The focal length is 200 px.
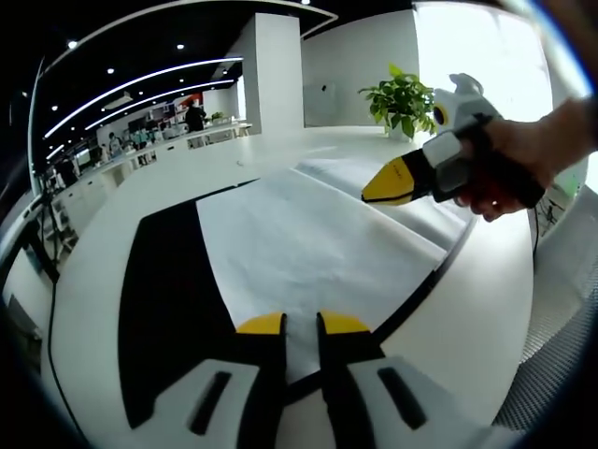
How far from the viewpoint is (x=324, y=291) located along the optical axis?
13.7 cm

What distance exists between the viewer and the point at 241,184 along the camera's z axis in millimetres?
333

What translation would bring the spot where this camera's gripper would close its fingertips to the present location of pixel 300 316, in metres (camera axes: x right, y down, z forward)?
(-0.004, 0.003, 0.005)

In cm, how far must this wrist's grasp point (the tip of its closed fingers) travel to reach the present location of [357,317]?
3.4

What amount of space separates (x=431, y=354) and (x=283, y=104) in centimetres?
309.4

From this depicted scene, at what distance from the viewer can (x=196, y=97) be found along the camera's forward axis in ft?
15.627

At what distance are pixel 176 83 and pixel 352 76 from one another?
5442 millimetres

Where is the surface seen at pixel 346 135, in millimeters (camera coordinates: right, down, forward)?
(210, -418, 838)

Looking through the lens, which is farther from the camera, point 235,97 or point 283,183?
point 235,97

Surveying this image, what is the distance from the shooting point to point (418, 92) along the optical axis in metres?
0.599

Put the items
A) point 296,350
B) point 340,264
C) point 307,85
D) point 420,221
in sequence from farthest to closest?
point 307,85 → point 420,221 → point 340,264 → point 296,350

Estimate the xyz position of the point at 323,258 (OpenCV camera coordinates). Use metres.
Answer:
(0.019, 0.029, 0.165)

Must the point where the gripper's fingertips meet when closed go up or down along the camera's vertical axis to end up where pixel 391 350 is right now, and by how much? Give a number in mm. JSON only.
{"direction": "down", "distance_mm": 21}

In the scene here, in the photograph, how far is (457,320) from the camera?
10.2 centimetres

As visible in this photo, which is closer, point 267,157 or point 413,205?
point 413,205

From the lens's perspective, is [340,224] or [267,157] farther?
[267,157]

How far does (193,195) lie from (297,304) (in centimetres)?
28.4

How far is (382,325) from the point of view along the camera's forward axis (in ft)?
0.359

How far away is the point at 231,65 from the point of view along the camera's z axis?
4430mm

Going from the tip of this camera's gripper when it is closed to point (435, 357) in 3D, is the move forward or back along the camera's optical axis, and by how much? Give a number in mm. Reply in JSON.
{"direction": "back", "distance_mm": 32}

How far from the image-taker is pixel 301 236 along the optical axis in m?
0.194

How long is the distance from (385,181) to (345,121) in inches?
127.09

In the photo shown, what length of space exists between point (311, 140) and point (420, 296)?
673 millimetres

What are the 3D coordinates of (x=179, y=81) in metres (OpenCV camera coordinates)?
(-3.836, -4.506, 4.075)

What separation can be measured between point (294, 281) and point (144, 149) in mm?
3094

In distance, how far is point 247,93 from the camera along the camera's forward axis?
249.2cm

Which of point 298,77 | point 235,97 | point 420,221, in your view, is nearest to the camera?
point 420,221
